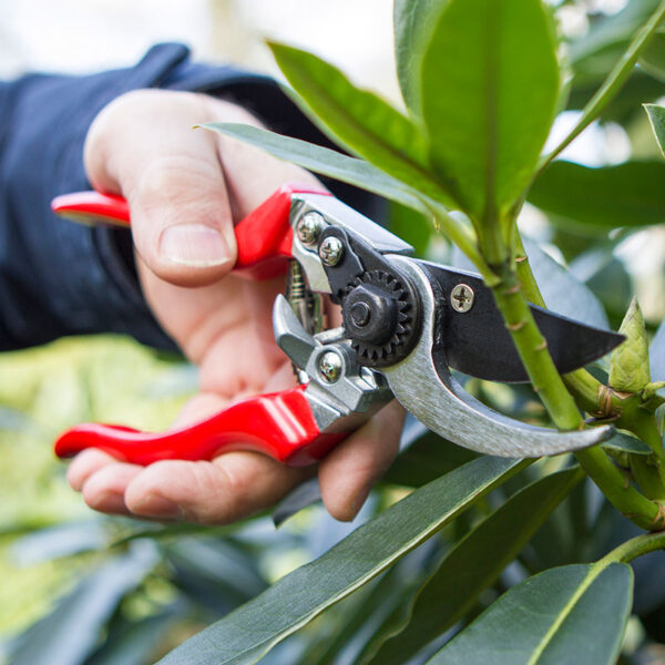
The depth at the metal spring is 0.413 m.
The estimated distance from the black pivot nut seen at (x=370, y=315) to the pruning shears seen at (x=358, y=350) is 0.018 m.
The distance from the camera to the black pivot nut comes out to 0.354 m.
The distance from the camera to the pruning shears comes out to 0.367 m.
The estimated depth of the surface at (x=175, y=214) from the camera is 0.408 m.
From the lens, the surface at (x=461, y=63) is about 0.253 m away.
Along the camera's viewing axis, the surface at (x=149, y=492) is 0.402 m out.
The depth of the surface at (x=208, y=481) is 0.413 m.
